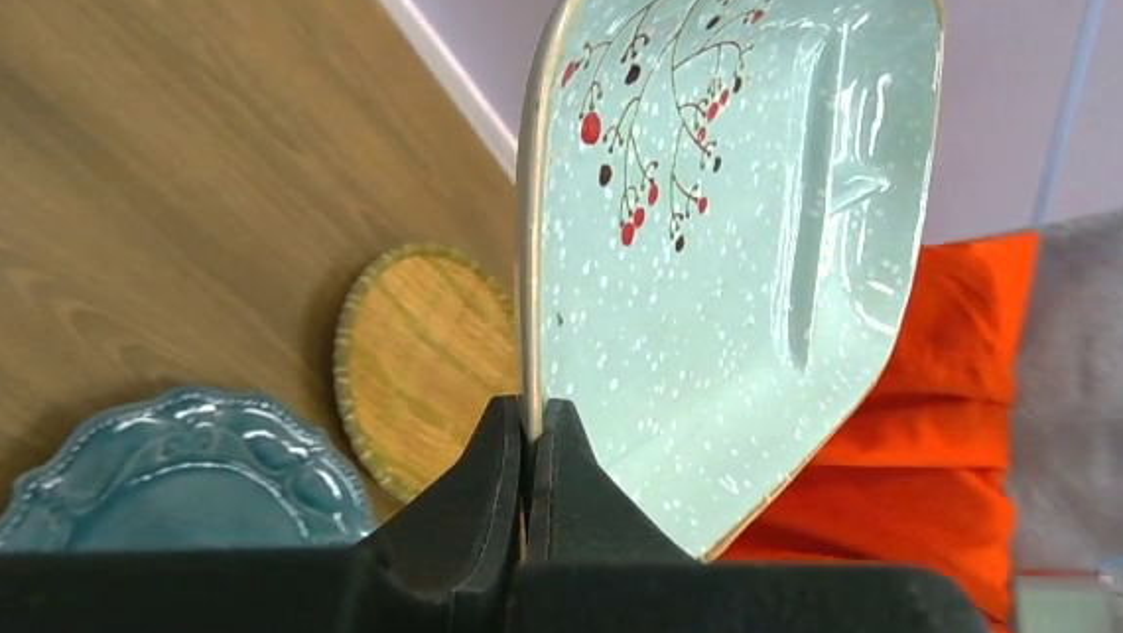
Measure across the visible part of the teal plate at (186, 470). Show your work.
Physical size ≈ 15.8 cm
Edge pixels: (24, 473), (349, 465)
Size in the image = √((349 - 24)² + (473 - 465)²) = 325 px
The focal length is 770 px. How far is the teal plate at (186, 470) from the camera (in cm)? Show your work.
Depth = focal length · physical size / size in the image = 770 · 15.8 / 325 = 37.4 cm
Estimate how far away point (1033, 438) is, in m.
0.439
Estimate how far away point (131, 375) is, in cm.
37.2
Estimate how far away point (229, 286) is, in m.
0.422
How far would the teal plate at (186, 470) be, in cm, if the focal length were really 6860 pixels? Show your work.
Depth = focal length · physical size / size in the image = 6860 · 15.8 / 325 = 333.5 cm
